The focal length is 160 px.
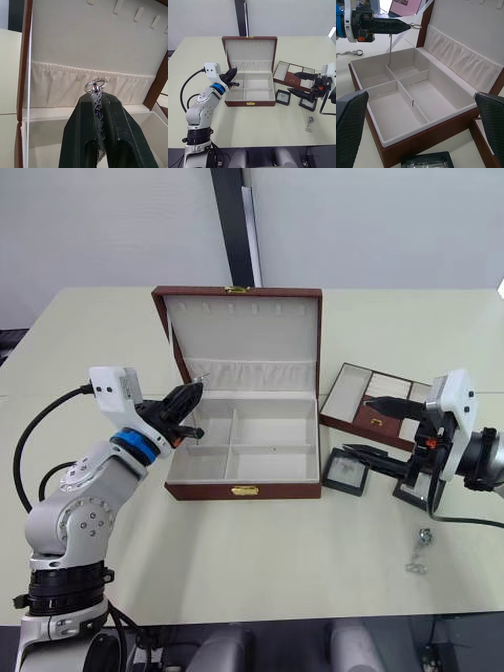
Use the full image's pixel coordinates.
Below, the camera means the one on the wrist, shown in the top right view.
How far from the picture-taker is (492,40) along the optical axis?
24.4 centimetres

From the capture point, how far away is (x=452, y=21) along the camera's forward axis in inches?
12.07

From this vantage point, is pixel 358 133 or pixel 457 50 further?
pixel 457 50

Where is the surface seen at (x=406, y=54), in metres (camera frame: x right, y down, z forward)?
(-0.033, -0.073, 0.387)

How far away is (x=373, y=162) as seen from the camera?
219mm

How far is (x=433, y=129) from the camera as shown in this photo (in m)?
0.22

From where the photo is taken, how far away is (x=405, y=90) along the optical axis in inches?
12.10

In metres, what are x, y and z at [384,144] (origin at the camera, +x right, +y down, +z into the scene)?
(-0.044, 0.075, 0.189)

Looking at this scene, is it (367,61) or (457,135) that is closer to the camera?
(457,135)

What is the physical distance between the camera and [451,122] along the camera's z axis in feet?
0.78

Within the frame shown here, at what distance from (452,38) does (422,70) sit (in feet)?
0.31

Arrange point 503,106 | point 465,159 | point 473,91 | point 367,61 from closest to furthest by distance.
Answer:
point 503,106 < point 465,159 < point 473,91 < point 367,61

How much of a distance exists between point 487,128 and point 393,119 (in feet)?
0.69

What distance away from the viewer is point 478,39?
0.26 metres

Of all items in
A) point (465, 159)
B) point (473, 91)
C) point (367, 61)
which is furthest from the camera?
point (367, 61)

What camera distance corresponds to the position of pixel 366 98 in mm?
98

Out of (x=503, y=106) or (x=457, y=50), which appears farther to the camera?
(x=457, y=50)

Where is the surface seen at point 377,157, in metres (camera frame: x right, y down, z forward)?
(-0.063, 0.108, 0.227)

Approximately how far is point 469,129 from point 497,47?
0.14 meters

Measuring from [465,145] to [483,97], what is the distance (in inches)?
7.39

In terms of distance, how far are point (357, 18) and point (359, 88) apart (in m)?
0.12

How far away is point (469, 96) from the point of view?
267mm

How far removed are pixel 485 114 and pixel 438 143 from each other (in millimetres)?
179
